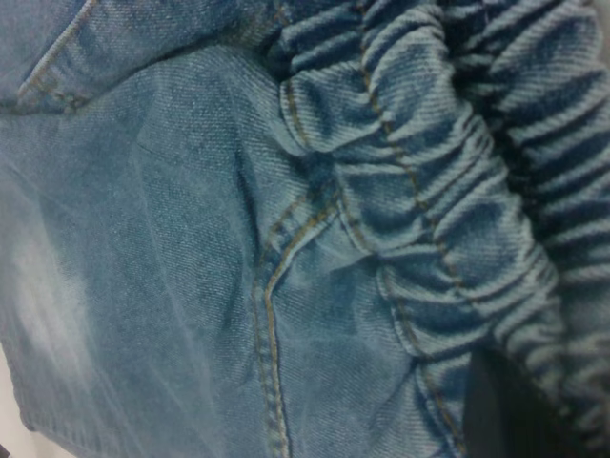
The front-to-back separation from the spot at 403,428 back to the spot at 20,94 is 10.2 cm.
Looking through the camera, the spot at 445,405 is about 12.7 cm away.
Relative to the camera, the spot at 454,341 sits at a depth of 11.9 cm.
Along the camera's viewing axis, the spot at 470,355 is 11.8 cm out.
